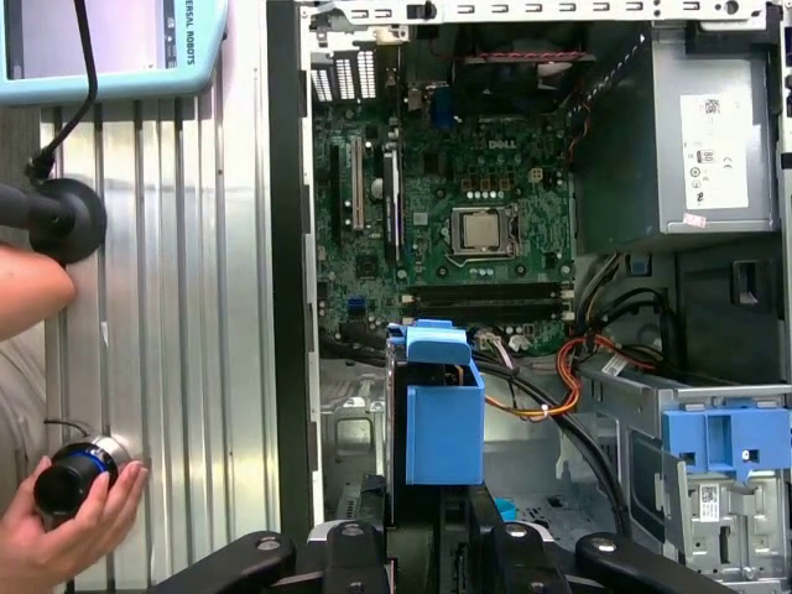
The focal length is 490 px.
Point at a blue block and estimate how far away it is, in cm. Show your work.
Pixel: (733, 442)
Edges: (727, 408), (727, 474)
Span in pixels = 474 − 408 = 66 px
Actual span ≈ 4.2 cm
Depth = focal length × actual span / span in pixels = 490 × 4.2 / 66 = 31.2 cm
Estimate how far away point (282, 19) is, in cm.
31.1
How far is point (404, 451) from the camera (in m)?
0.132
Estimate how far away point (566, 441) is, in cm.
42.2
